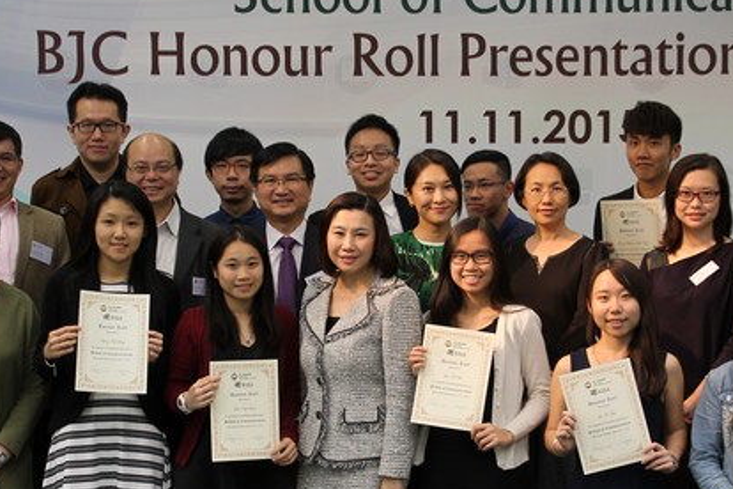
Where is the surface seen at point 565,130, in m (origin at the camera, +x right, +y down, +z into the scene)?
(0.87, -0.50, 6.29)

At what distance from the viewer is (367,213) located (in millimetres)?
4426

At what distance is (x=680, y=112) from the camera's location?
6250 mm

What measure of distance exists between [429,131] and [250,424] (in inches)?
91.8

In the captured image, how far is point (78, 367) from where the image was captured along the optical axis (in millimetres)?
4324

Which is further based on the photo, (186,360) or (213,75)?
(213,75)

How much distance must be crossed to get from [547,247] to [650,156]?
51cm

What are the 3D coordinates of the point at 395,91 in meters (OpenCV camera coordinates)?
(0.13, -0.67, 6.37)

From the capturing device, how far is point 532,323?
435 cm

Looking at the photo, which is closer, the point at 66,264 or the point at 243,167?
the point at 66,264

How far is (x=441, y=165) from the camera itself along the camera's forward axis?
15.2 ft

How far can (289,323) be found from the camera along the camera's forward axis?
14.9 ft

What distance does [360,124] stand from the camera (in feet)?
17.0

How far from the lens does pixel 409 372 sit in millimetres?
4380

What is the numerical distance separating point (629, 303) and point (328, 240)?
96cm

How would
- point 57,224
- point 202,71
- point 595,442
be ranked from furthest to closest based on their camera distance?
point 202,71 → point 57,224 → point 595,442

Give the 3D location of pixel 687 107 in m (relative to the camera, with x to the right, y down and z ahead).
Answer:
(1.40, -0.60, 6.25)

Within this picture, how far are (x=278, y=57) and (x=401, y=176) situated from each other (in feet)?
2.44

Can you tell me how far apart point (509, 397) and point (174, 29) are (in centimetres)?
284

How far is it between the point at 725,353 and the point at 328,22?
2.77 metres

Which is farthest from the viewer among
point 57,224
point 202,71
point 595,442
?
point 202,71

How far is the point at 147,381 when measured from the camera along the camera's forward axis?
4.43 meters
